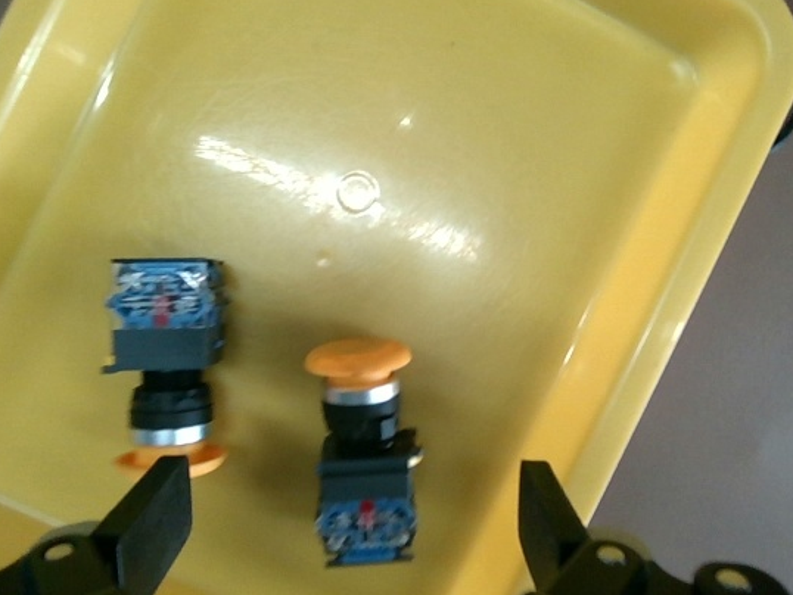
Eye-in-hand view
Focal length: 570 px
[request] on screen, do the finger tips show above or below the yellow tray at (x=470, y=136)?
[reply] Below
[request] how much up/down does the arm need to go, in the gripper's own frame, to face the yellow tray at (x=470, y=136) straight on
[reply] 10.4 centimetres up
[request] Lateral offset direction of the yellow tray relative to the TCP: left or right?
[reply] Right
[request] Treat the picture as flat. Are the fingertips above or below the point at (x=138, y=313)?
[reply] Below
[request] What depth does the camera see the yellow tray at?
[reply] 23.1 centimetres
